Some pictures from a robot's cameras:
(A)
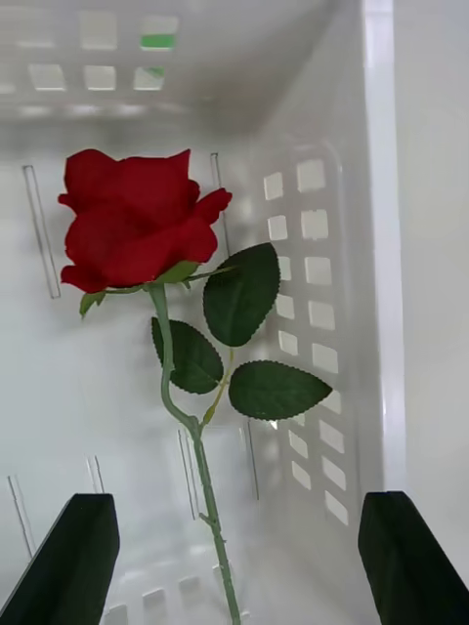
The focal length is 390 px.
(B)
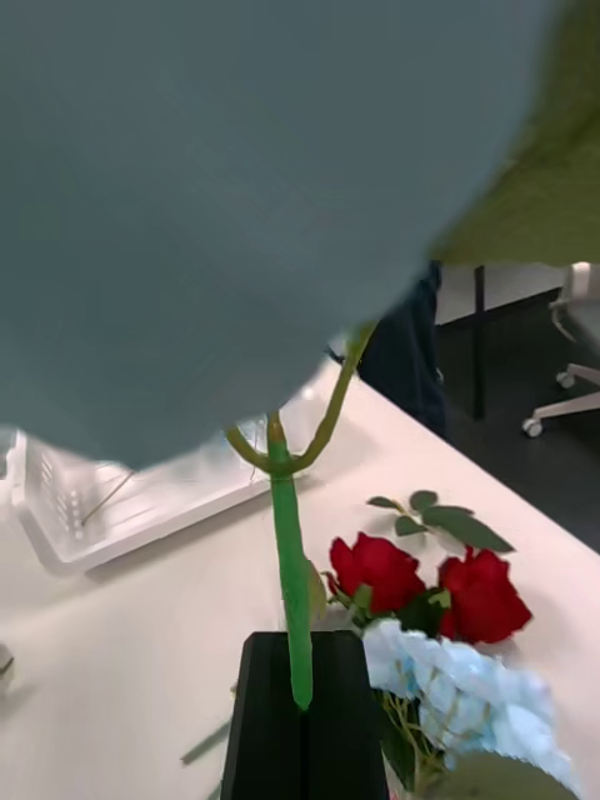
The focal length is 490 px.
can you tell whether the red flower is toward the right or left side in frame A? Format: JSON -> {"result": "left"}
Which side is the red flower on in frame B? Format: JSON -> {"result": "right"}
